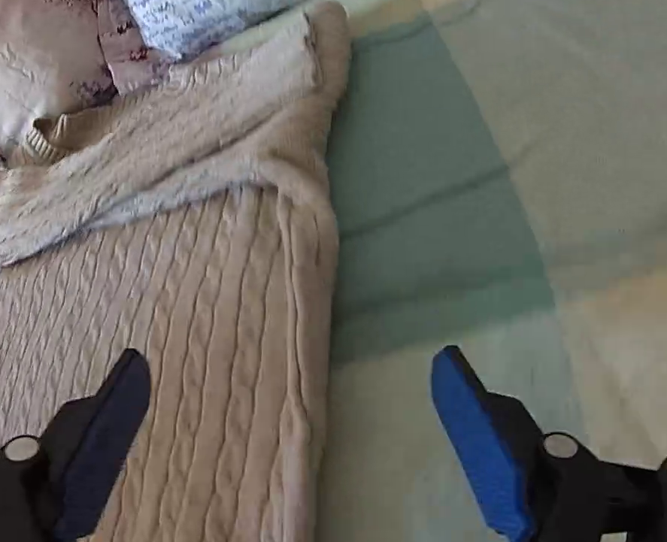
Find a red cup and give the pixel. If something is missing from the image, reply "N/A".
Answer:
N/A
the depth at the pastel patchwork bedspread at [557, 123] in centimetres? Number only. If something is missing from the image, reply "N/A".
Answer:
21.1
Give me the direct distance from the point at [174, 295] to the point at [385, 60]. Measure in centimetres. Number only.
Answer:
16.9
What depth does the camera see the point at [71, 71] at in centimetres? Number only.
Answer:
41.8
